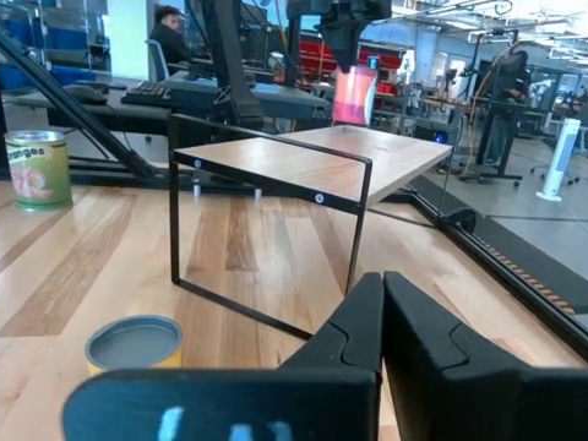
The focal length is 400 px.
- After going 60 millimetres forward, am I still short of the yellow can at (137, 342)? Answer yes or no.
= yes
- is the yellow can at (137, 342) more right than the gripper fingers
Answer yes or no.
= no
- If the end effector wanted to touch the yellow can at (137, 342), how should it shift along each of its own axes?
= left: 168 millimetres, down: 136 millimetres and forward: 157 millimetres
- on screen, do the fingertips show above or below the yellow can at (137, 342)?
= above
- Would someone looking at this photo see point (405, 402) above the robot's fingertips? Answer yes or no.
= no
